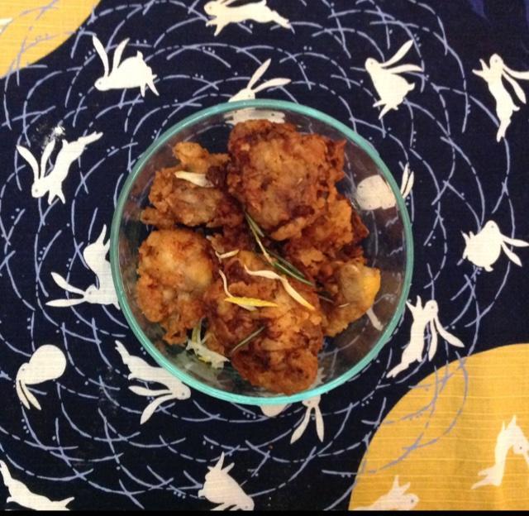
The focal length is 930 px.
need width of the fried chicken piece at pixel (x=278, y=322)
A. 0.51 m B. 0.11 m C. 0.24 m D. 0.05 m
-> D.
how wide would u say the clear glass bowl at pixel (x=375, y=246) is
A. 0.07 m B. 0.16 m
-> B.
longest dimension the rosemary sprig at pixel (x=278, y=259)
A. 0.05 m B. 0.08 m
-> A.
